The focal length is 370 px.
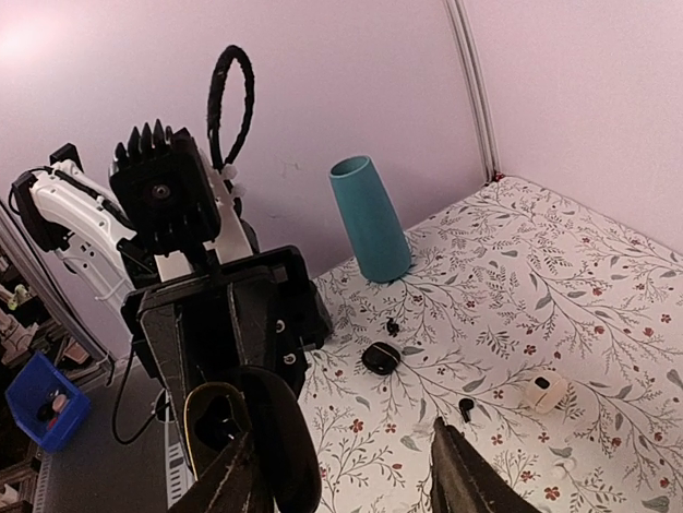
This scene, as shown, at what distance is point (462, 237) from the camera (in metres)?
0.684

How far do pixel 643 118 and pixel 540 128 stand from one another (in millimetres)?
243

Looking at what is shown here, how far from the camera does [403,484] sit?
362mm

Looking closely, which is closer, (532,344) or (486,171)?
(532,344)

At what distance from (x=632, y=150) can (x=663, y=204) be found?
0.337ft

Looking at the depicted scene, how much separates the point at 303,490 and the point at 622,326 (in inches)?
19.80

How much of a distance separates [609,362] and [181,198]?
49.1cm

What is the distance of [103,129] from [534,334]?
30.28 inches

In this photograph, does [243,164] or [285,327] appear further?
[243,164]

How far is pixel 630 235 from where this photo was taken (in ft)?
1.693

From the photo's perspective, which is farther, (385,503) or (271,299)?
(385,503)

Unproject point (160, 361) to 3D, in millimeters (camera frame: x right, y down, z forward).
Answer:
(-74, 43, 136)

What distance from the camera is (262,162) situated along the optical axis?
677 mm

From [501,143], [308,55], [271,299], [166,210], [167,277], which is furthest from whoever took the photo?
[501,143]

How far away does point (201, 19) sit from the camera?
522mm

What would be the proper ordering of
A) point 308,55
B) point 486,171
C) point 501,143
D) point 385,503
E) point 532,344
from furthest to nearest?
point 486,171 > point 501,143 > point 308,55 > point 532,344 > point 385,503

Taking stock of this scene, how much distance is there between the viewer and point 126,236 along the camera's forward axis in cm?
29.6

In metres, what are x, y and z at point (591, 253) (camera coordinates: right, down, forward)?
(0.417, -0.004, 0.524)

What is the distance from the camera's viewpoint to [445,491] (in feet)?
0.263

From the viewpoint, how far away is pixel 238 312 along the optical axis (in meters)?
0.152

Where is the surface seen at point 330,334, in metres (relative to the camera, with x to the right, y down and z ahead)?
(-0.019, 0.128, 0.602)

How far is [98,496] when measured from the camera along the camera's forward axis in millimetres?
443

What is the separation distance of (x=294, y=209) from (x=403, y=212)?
252 millimetres
